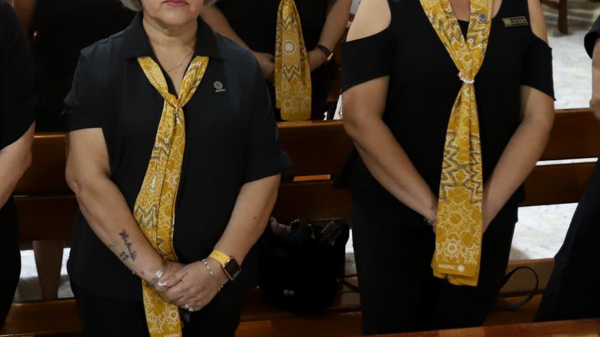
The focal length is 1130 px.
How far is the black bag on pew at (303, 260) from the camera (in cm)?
315.0
